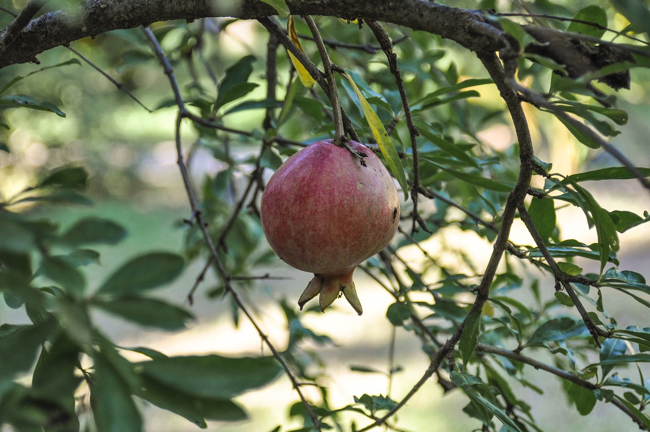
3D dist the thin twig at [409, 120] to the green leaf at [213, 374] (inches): 9.8
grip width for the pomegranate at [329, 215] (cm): 8.0
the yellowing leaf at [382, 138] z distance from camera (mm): 477
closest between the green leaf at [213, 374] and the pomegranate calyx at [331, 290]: green leaf
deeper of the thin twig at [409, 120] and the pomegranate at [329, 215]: thin twig
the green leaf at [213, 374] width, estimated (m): 0.019
